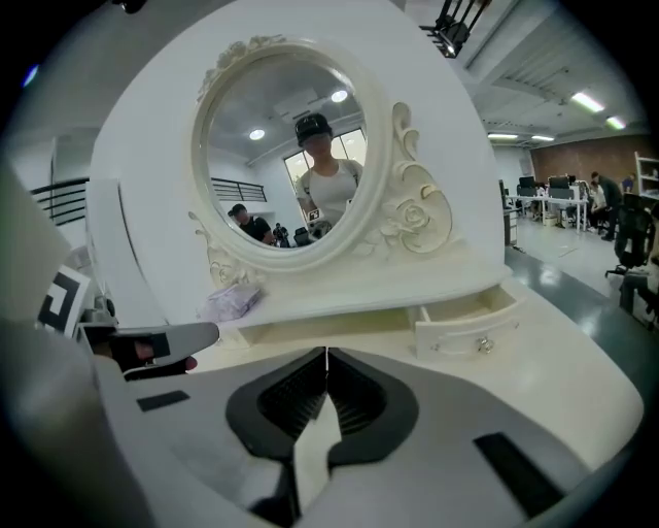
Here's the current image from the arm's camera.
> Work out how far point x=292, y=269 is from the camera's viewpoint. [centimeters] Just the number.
35.3
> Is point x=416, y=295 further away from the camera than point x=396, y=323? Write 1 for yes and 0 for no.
0
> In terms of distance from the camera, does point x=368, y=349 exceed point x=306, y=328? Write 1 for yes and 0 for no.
0
